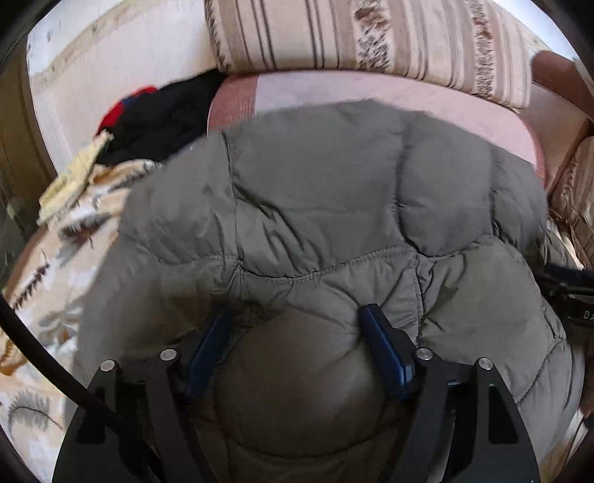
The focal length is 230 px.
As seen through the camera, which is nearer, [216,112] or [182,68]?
[216,112]

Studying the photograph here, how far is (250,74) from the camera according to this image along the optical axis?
31.5cm

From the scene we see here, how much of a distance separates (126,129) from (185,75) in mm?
220

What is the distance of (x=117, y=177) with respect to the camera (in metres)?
0.34

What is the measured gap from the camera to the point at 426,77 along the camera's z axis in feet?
0.94

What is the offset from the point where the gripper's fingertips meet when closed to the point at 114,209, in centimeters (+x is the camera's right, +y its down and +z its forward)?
(-31.8, -10.3, 17.2)

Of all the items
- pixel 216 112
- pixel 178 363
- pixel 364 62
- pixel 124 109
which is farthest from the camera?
pixel 124 109

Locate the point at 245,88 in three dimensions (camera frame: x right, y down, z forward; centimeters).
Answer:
(-8.6, -27.4, 31.3)

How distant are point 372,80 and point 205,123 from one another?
0.33 m

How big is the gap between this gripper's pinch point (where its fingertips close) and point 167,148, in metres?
0.43

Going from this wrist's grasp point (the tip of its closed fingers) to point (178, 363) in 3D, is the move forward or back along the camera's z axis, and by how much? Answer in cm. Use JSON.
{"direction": "back", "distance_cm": 6.5}

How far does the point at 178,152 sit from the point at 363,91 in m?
0.36

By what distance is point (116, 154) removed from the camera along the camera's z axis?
0.39 m

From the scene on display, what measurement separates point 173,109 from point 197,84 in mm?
78

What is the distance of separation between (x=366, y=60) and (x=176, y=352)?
0.44 m

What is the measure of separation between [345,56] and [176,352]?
42.9 cm

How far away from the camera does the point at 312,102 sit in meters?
0.30

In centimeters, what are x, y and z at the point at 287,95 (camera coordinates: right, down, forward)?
(-1.3, -24.0, 30.1)

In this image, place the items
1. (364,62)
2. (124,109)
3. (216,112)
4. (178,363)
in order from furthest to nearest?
(124,109) > (216,112) > (364,62) > (178,363)

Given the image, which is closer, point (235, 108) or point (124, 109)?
point (235, 108)

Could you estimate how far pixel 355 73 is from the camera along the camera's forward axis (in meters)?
0.29

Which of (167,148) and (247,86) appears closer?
(247,86)

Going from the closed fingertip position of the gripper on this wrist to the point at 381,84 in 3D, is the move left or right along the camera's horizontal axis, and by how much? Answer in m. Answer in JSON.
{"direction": "right", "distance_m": 0.145}

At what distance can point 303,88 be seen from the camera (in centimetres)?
29.8

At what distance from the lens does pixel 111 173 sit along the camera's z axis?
0.35 metres

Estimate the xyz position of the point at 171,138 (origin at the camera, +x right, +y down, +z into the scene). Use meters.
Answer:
(-0.256, -0.227, 0.381)

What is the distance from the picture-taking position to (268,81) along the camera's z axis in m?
0.30
